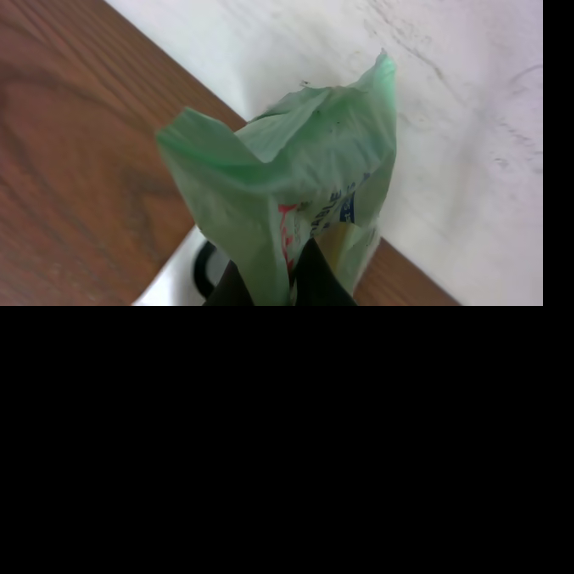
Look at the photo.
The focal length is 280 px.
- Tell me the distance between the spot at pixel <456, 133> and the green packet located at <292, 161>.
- 13.0 centimeters
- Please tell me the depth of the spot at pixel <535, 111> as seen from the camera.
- 13.3 centimeters
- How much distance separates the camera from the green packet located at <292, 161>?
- 8.1 centimeters
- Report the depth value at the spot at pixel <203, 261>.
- 12.8 centimeters
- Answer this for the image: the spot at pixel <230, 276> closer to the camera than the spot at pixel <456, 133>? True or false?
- true
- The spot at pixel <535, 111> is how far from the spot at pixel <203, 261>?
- 17.5 centimeters
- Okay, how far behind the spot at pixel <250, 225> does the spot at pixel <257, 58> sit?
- 12.5 centimeters
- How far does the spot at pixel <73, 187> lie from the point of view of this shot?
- 17.6 centimeters
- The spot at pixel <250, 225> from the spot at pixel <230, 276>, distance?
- 1.3 centimeters
